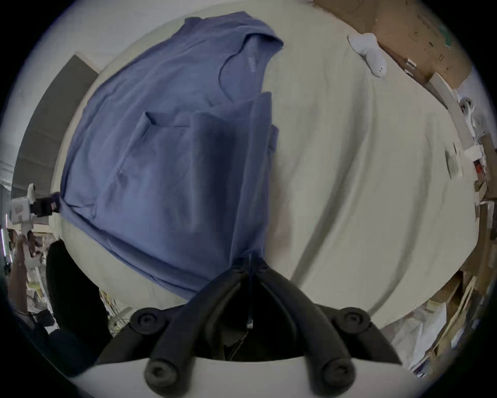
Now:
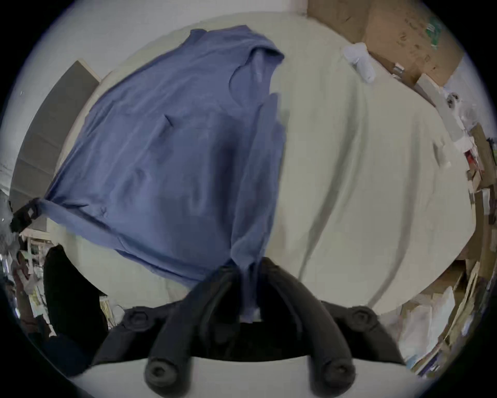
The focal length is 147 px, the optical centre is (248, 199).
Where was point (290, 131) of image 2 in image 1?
[288, 127]
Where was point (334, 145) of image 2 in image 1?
[337, 145]
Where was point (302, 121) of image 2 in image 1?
[302, 116]
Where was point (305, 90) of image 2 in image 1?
[307, 80]
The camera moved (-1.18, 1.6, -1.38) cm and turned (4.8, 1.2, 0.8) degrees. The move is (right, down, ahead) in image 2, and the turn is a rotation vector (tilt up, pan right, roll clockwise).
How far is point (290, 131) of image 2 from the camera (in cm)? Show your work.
In image 1: (288, 127)
Lens distortion: too large to triangulate
Estimated depth ~ 13.8 cm
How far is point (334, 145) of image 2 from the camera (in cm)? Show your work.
In image 1: (337, 145)
Lens distortion: too large to triangulate
Estimated depth ~ 13.0 cm
